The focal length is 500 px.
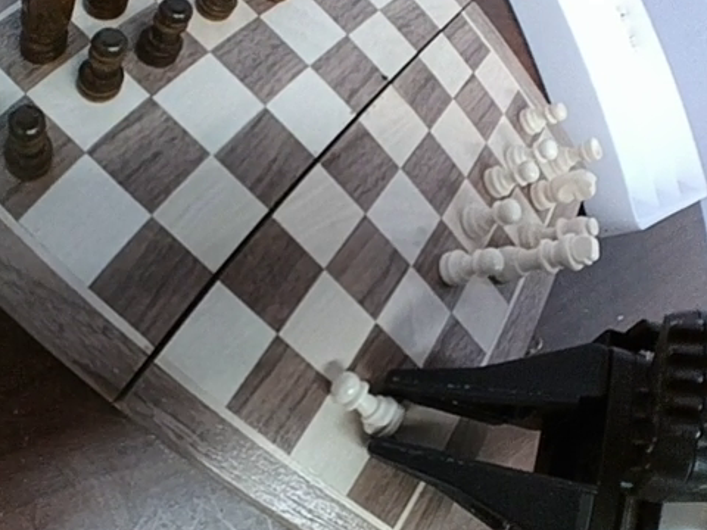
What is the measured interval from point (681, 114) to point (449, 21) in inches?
15.73

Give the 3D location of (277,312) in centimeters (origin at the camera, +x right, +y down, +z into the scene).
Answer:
(-2.6, 1.6, 16.7)

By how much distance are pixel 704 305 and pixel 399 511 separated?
56.3 cm

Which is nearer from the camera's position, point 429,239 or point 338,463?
point 338,463

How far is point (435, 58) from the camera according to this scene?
0.239 metres

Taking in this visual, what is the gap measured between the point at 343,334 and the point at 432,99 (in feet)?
0.411

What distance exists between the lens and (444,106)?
23.6 cm

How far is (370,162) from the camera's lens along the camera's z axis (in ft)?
0.663

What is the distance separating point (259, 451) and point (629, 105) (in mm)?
493

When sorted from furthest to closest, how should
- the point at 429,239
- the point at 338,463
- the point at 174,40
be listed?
the point at 429,239 > the point at 338,463 > the point at 174,40

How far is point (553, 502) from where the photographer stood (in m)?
0.133

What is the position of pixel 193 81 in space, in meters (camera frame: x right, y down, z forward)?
(-0.056, -0.066, 0.163)

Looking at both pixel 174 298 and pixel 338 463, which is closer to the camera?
pixel 174 298

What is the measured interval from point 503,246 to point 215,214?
0.149 metres

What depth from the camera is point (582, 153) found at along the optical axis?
0.890 feet

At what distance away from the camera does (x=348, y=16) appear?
0.691 feet

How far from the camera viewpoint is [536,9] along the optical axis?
0.334 meters

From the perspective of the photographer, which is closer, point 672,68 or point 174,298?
point 174,298

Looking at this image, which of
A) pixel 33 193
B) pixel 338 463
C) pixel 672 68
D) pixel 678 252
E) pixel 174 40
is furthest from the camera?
pixel 672 68

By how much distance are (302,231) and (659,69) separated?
536 mm

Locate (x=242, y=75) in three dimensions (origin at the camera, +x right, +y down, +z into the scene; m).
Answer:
(-0.041, -0.071, 0.174)

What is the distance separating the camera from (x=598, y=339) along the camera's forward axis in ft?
0.591

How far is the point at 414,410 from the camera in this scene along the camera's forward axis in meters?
0.192
